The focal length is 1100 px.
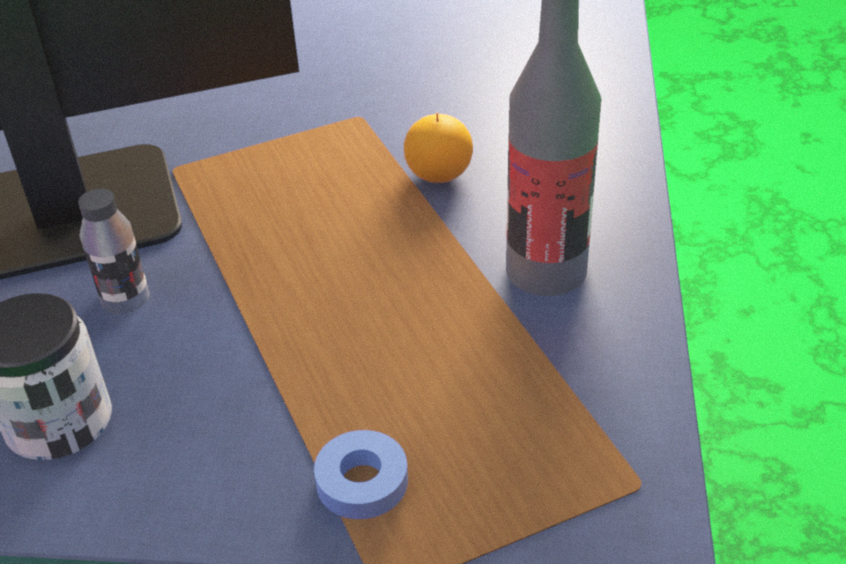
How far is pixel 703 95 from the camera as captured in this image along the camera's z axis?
7.935ft

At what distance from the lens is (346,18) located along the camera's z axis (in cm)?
140.1

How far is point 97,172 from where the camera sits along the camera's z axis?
1150 mm

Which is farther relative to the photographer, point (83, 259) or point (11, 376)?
point (83, 259)

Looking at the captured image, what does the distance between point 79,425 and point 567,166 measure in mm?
442

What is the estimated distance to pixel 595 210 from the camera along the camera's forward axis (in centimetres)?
108.8

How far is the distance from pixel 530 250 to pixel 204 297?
0.995 feet

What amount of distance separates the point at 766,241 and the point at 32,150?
143.1 centimetres

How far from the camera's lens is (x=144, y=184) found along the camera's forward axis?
3.710 ft

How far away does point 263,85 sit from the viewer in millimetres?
1287

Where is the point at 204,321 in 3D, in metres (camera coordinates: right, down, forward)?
(-0.198, 0.035, 0.989)

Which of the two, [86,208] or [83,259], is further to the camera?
[83,259]

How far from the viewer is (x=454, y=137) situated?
3.564 ft

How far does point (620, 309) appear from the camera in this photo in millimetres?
980

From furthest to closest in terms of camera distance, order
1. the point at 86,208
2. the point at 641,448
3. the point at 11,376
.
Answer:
the point at 86,208, the point at 641,448, the point at 11,376

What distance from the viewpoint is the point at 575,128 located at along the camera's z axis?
87.9 centimetres

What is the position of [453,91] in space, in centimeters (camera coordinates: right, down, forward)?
(3.5, -22.0, 126.2)

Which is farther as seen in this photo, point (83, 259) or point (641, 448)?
point (83, 259)

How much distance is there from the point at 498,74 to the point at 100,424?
2.104ft

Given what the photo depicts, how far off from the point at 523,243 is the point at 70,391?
1.307 feet

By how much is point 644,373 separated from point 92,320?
493 mm

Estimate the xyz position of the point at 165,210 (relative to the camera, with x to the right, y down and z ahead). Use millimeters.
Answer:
(-258, -72, 1097)

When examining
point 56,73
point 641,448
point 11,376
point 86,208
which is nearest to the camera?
point 11,376
